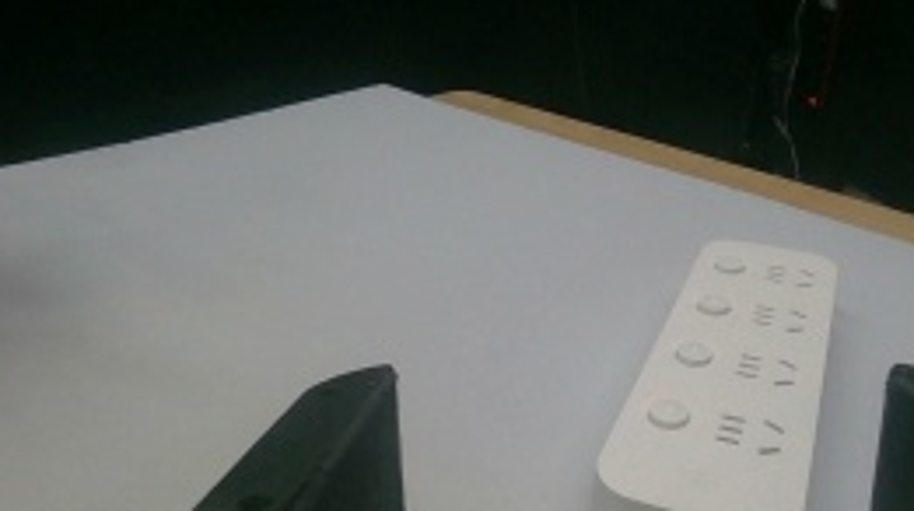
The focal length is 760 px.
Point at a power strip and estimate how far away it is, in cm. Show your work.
Location: (705, 453)
Edge pixels: (623, 405), (813, 439)
Apparent size = sqrt((813 - 623)**2 + (439 - 405)**2) = 193 px
Actual size ~ 6.6 cm
Distance = focal length * actual size / apparent size = 760 * 6.6 / 193 = 26.0 cm
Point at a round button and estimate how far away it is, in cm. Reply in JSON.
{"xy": [667, 411], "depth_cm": 26.8}
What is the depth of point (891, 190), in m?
2.090
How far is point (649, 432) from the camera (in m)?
0.260
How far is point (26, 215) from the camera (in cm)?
47.3
